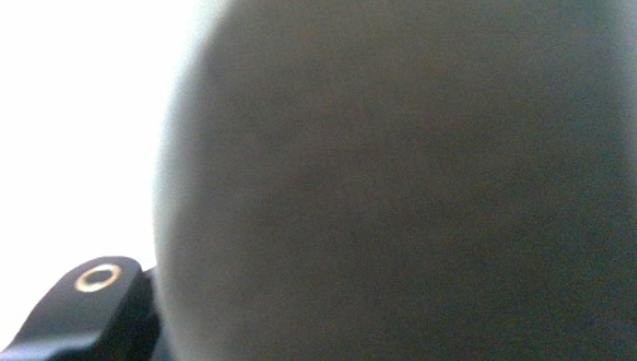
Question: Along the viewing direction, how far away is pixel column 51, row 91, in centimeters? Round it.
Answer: Approximately 27 cm

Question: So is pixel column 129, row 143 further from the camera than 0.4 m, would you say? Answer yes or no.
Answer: No

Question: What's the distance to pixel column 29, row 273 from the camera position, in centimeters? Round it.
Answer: Approximately 30 cm

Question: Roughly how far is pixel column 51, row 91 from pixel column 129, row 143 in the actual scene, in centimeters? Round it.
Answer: Approximately 8 cm

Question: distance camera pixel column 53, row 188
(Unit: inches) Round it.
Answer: Approximately 11 in

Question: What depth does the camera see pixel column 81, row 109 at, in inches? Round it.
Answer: Approximately 11 in

